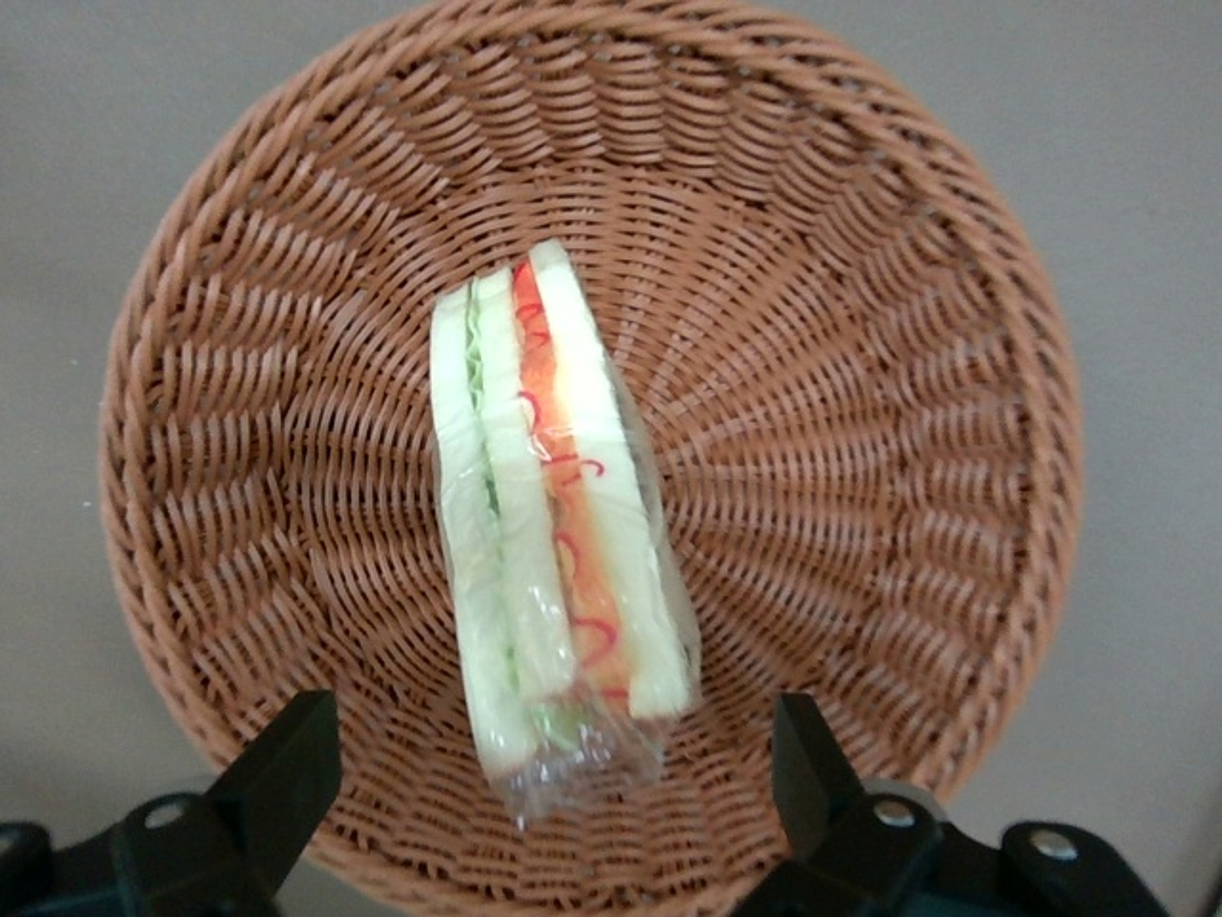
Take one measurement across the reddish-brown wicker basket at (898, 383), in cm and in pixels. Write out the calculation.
True span ≈ 29.0 cm
Edge pixels: (100, 458), (1081, 458)
Span in pixels = 1081 − 100 = 981 px
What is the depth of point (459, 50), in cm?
20.3
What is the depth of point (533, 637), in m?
0.162
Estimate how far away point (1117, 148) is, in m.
0.258
